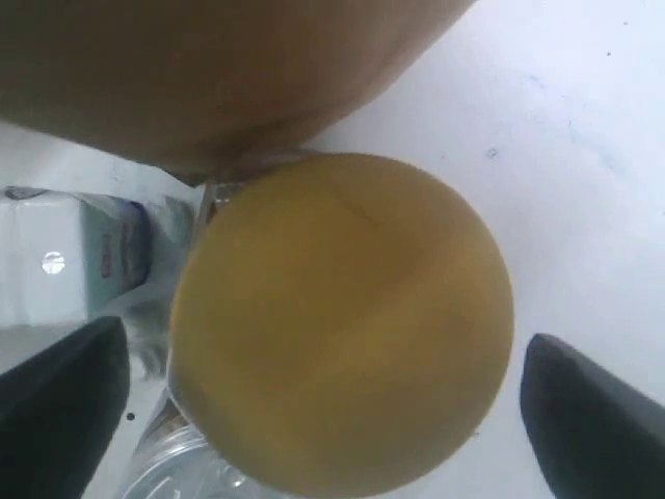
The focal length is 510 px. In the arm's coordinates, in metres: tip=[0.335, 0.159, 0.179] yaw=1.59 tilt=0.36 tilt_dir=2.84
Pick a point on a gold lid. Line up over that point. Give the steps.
Gold lid: at (343, 270)
Where the gripper would land: (324, 353)
Gap right in the picture: about 0.004 m
Gap up in the picture: about 0.021 m
Picture right, in the arm's axes = (cos(yaw), sin(yaw)) = (cos(1.59), sin(1.59)) = (-0.019, 1.000)
Picture up, in the arm's axes = (-sin(yaw), cos(yaw)) = (-1.000, -0.019)
Move = gap right * picture right + gap up * picture up = 0.004 * (-0.019, 1.000) + 0.021 * (-1.000, -0.019) = (-0.021, 0.004) m
New position = tip + move = (0.335, 0.159) + (-0.021, 0.004) = (0.314, 0.163) m
Distance to move = sqrt((-0.021)^2 + 0.004^2) = 0.021 m
Lined up before moving (within 0.02 m)? 0.021 >= 0.02, so no
